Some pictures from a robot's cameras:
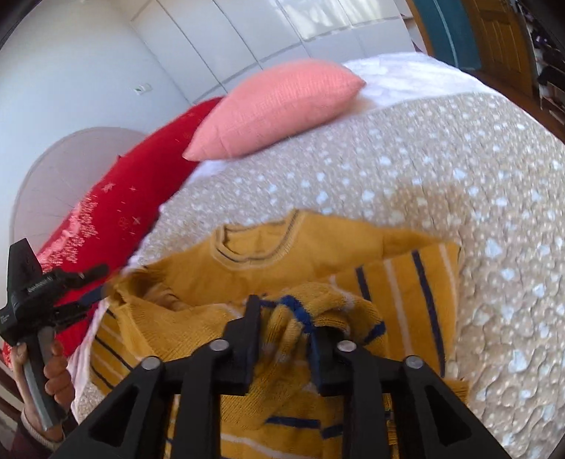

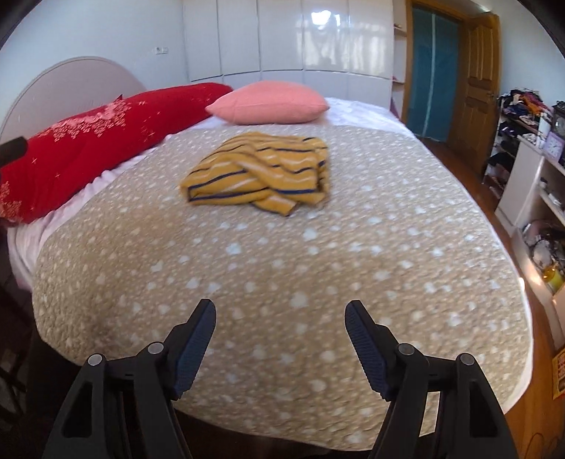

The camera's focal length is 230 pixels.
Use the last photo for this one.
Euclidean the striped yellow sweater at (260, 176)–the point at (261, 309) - 19cm
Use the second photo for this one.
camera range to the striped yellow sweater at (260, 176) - 32cm
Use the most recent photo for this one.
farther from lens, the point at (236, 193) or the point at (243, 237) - the point at (236, 193)
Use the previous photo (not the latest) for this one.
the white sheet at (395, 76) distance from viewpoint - 53cm
